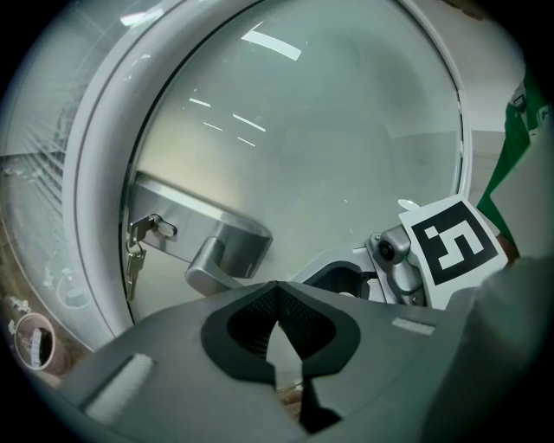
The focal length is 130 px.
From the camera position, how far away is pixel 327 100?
4.89 inches

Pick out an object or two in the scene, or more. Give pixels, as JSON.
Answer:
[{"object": "lever handle", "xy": [206, 264]}]
